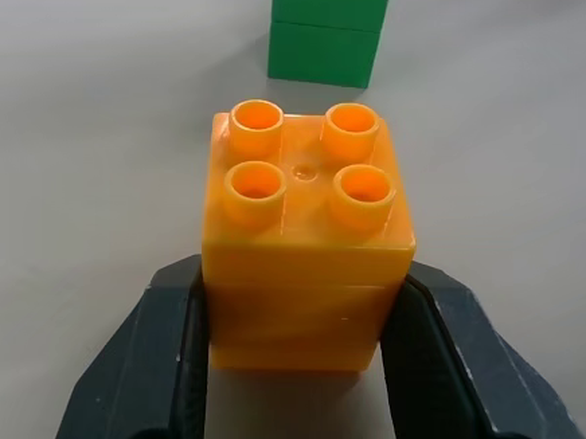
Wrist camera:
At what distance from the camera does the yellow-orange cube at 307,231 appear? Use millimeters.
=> 78
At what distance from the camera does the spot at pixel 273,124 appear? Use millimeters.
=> 92
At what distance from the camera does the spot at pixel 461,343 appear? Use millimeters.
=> 68
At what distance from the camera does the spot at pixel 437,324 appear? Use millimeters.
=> 73
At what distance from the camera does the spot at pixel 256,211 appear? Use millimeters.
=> 76
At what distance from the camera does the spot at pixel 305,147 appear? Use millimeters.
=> 92
